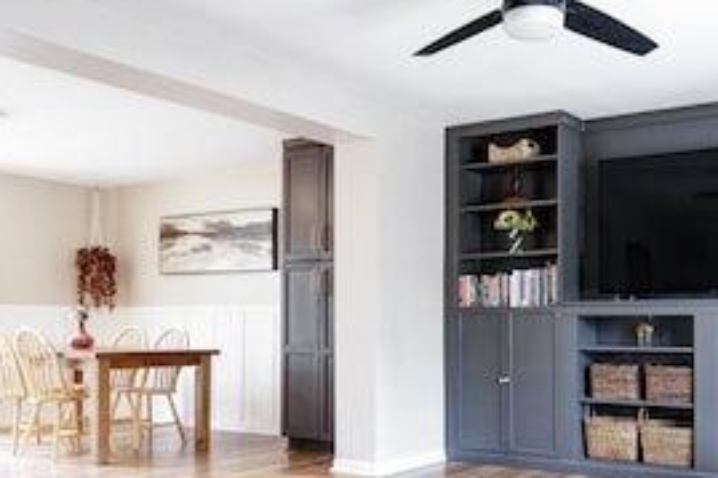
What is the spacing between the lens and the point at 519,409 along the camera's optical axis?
5238 millimetres

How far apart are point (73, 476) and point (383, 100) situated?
300 centimetres

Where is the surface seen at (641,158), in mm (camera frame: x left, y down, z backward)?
(-1810, -511, -5075)

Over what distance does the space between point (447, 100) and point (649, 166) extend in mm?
1345

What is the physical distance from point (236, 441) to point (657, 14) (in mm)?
4734

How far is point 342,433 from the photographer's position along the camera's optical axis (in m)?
5.25

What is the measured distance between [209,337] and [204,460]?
221 centimetres

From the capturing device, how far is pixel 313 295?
6.37m

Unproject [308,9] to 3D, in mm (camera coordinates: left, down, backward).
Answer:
(190, -988, -3832)

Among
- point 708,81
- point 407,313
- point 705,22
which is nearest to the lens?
point 705,22

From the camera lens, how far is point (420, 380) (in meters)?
5.46

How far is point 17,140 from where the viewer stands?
7002mm

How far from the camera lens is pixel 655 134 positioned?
5238 mm

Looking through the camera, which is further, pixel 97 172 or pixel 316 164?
pixel 97 172

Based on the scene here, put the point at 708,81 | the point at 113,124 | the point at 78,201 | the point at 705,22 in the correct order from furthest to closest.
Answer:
the point at 78,201 > the point at 113,124 > the point at 708,81 > the point at 705,22

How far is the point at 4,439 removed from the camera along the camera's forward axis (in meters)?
7.05

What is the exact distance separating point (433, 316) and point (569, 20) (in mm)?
2896

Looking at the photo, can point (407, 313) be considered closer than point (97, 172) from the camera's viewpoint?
Yes

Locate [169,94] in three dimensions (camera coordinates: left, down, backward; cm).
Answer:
(89, -68, -437)

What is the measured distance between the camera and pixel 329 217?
631 centimetres

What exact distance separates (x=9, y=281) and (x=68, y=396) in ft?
7.93

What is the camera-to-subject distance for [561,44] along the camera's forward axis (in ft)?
13.3

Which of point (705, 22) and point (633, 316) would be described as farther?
point (633, 316)
